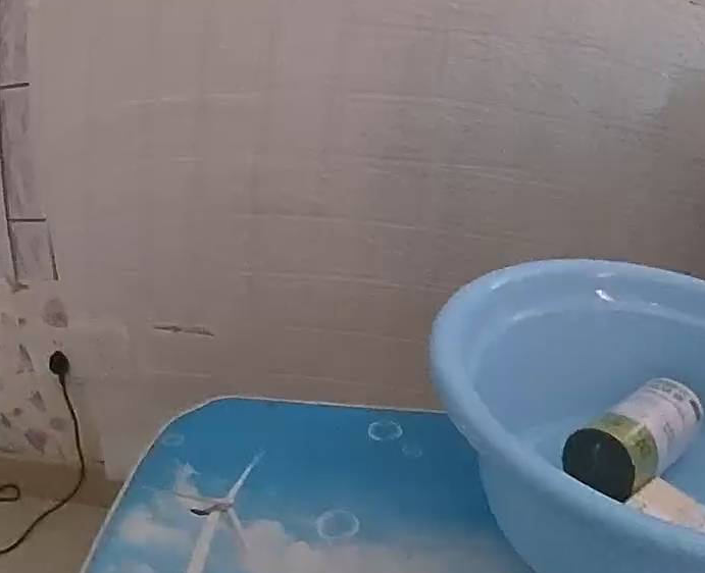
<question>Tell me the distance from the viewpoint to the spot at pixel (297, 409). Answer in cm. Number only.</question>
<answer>38.6</answer>
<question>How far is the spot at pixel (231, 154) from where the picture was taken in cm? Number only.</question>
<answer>72.6</answer>
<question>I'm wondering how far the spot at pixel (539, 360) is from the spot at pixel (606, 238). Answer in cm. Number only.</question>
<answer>41.4</answer>
